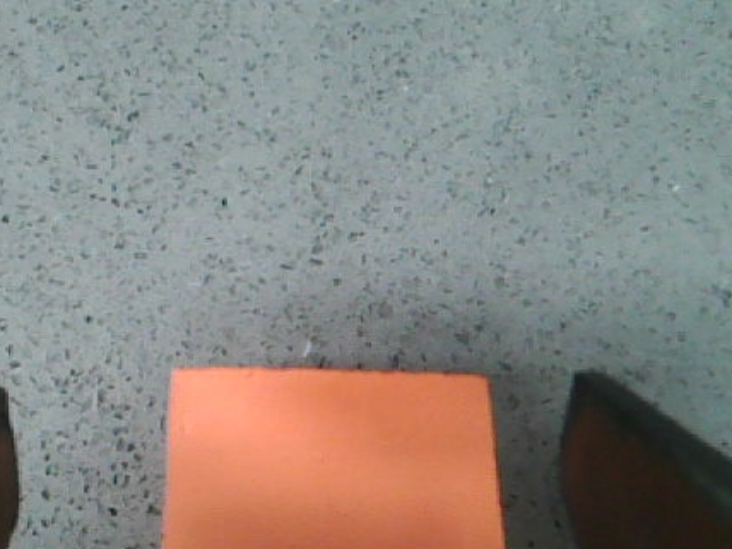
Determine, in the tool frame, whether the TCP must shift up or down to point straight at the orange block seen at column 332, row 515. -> down
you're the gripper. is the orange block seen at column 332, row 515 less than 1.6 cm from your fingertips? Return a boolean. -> false
